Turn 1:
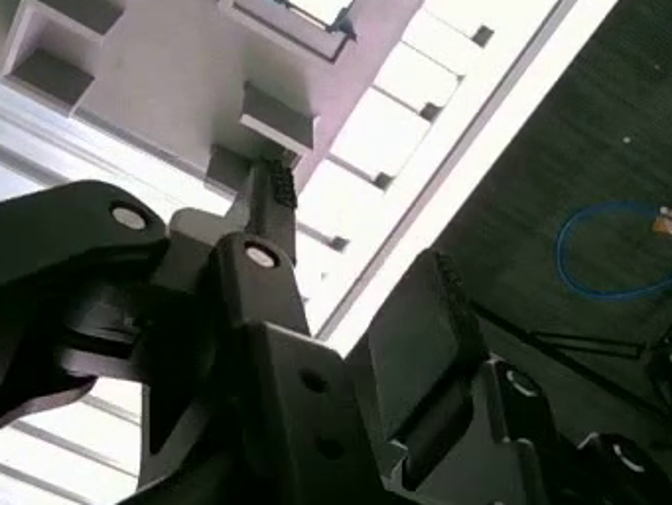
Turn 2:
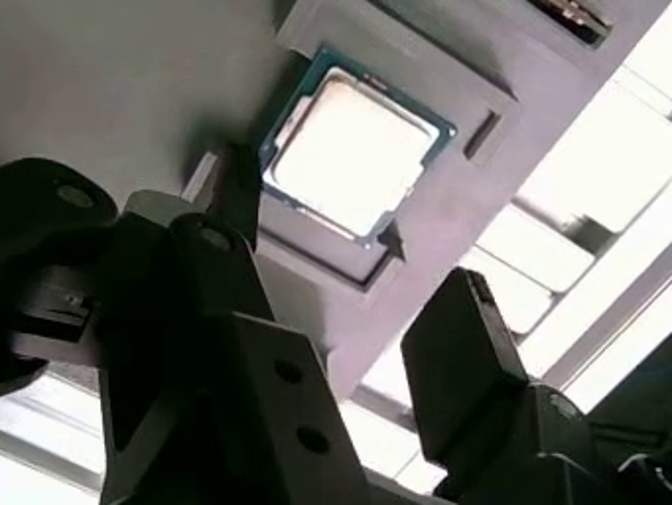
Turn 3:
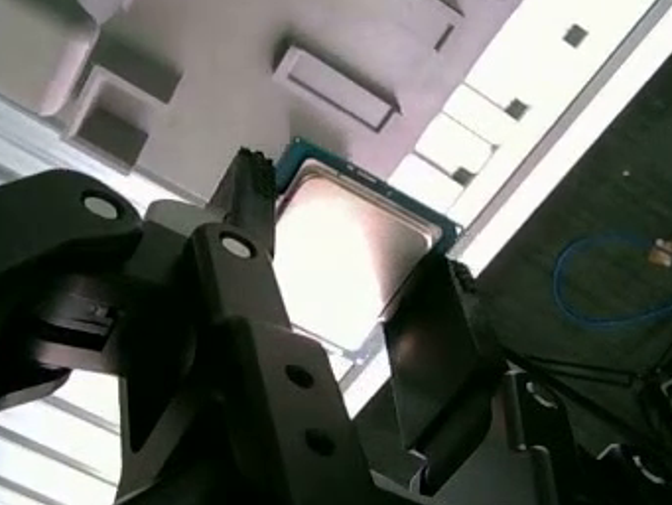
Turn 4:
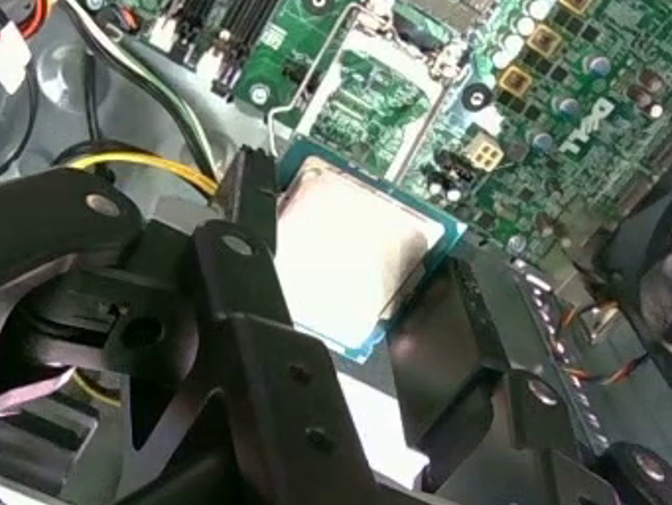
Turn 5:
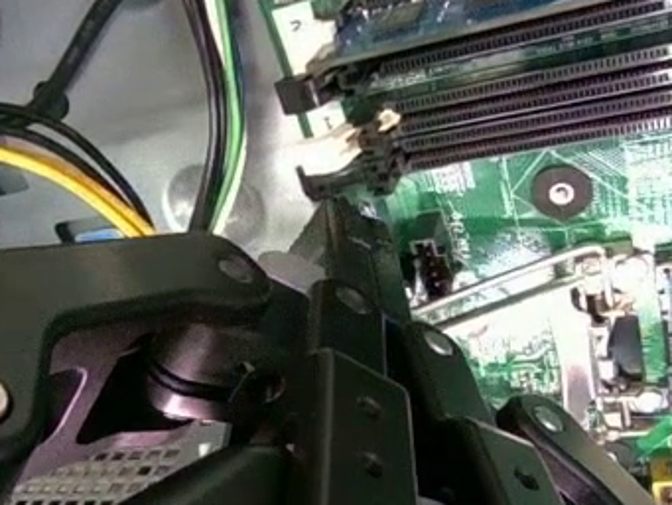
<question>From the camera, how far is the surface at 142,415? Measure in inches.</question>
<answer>4.2 in</answer>
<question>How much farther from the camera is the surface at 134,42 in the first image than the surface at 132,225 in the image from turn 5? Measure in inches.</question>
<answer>7.3 in</answer>
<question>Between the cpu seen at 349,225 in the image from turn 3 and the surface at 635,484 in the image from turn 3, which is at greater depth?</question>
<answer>the cpu seen at 349,225 in the image from turn 3</answer>
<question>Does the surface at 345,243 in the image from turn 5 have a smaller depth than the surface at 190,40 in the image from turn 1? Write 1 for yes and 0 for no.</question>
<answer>1</answer>
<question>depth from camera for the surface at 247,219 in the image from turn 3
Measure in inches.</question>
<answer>4.9 in</answer>
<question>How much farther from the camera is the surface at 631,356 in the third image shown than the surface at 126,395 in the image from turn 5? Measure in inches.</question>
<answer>53.7 in</answer>
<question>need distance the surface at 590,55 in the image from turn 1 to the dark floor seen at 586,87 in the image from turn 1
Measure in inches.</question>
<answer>1.9 in</answer>
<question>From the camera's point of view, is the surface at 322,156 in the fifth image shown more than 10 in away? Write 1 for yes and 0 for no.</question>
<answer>0</answer>
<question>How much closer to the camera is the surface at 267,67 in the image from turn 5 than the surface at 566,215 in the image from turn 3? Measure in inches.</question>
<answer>45.9 in</answer>
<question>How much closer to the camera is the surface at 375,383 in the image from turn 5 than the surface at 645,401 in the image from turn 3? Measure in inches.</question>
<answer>48.9 in</answer>
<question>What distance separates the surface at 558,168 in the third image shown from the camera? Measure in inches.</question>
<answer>15.2 in</answer>
